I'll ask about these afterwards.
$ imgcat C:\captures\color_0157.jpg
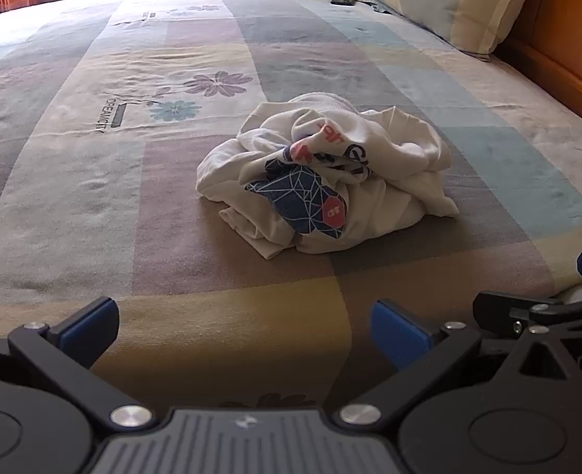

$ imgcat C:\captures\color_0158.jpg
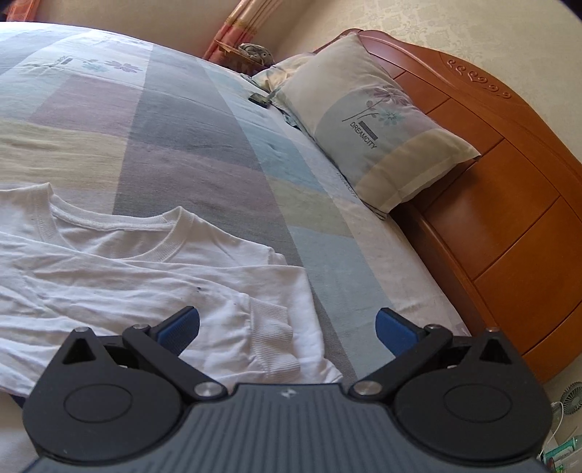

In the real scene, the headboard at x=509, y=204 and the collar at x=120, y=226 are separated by 85.7 cm, point to point.
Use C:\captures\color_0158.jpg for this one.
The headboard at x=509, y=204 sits 56.7 cm from the camera.
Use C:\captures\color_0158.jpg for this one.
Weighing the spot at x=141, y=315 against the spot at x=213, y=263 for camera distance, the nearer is the spot at x=141, y=315.
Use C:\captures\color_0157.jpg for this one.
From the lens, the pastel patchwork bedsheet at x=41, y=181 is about 38.0 cm away.
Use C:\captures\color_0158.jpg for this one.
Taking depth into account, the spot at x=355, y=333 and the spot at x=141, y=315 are 25.6 cm apart.
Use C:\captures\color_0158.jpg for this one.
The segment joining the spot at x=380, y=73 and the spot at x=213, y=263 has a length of 82.0 cm.
